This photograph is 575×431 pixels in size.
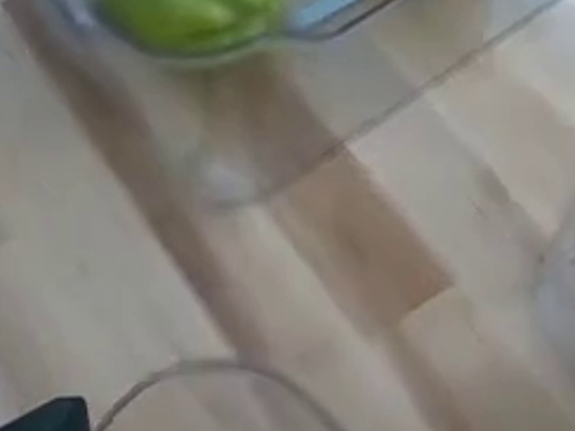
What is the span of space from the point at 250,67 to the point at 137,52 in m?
0.05

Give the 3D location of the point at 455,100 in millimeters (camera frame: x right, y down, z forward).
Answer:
(74, -50, 344)

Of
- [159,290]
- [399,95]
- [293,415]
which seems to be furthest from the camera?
[399,95]

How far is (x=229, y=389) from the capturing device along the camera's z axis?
0.28 m

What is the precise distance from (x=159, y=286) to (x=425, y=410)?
11.4cm

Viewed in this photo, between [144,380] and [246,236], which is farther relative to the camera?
[246,236]

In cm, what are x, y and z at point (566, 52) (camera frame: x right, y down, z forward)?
(12.7, -7.3, 35.5)

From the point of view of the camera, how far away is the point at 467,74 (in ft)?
1.15

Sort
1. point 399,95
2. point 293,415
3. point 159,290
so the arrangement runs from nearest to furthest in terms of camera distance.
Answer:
point 293,415 < point 159,290 < point 399,95

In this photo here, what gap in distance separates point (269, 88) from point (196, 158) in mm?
47

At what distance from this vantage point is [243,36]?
0.31m

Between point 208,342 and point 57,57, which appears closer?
point 208,342

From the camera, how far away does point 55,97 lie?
34.6 cm

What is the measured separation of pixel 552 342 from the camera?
289 millimetres

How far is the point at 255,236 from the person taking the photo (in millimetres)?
312

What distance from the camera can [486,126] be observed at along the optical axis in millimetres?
337

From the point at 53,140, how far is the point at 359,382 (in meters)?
0.17

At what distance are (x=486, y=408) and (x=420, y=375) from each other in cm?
2.7

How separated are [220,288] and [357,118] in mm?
97

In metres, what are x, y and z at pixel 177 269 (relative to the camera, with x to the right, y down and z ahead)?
(-0.044, 0.022, 0.305)

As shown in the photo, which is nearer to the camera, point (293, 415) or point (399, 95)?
point (293, 415)

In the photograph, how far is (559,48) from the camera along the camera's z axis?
357mm

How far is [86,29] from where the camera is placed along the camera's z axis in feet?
1.19
